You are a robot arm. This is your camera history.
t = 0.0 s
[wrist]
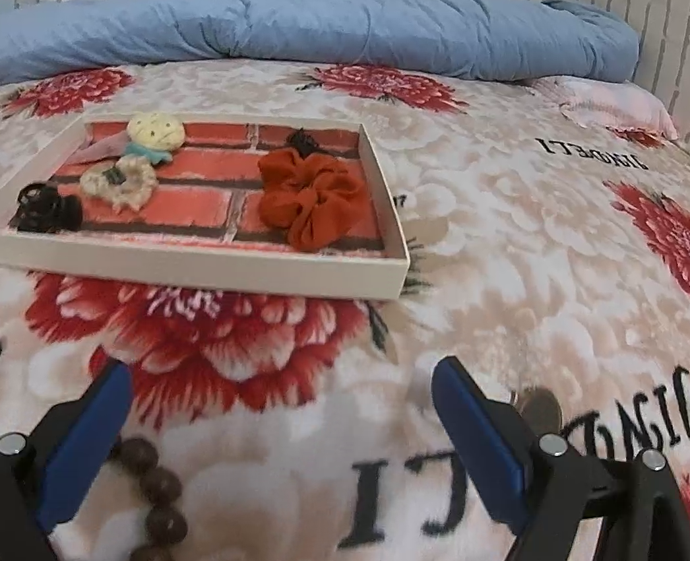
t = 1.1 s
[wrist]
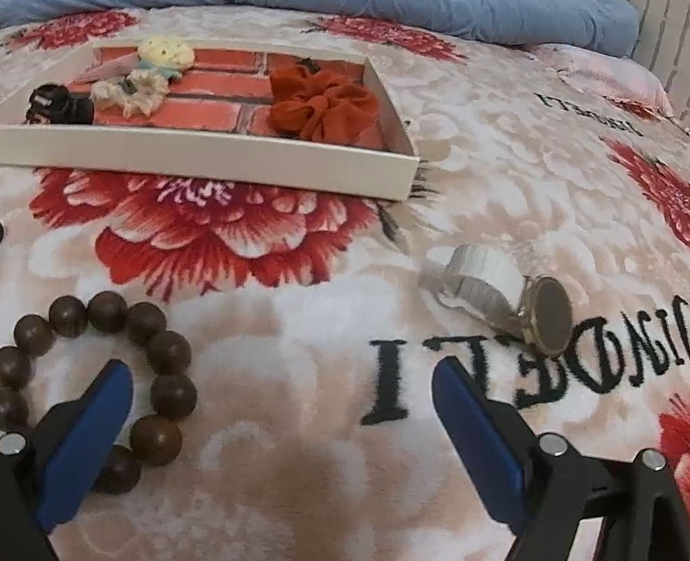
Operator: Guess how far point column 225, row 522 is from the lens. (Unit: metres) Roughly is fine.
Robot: Its depth is about 0.12 meters.
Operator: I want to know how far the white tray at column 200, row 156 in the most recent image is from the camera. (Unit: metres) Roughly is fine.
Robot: 0.23 meters from the camera.
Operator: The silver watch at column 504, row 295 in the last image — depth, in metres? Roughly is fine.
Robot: About 0.19 meters.
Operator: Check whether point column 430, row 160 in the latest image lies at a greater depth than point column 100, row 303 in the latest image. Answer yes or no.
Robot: Yes
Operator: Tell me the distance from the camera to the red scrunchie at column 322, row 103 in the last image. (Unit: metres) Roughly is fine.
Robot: Depth: 0.28 meters.
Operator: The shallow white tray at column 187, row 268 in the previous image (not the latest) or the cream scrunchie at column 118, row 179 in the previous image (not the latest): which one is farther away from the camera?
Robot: I think the cream scrunchie.
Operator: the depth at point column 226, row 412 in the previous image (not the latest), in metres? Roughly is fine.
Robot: I'd estimate 0.20 meters.
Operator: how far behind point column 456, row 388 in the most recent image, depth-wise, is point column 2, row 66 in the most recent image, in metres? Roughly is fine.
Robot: Estimated 0.25 meters.
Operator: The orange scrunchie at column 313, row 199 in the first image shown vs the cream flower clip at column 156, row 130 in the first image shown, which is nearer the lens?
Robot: The orange scrunchie sits closer.
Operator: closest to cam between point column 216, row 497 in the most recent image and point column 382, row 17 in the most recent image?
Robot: Point column 216, row 497 in the most recent image is nearer.
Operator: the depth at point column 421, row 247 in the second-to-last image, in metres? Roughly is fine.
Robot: About 0.32 meters.
